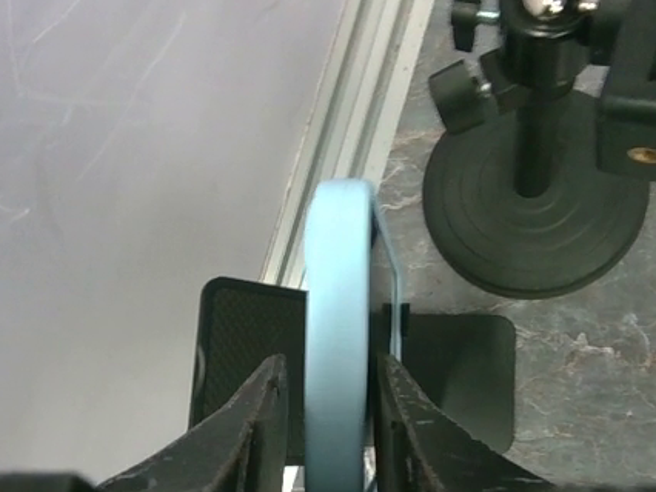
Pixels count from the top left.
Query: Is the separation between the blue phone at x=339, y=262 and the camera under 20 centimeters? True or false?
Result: true
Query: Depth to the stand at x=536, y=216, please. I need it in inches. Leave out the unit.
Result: 11.8
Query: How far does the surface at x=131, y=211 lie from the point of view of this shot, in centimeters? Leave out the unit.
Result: 28.0
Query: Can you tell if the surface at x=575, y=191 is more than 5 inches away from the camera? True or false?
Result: true
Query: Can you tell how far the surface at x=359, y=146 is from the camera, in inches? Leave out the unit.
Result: 14.9
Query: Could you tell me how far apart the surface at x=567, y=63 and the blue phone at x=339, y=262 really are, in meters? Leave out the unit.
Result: 0.095
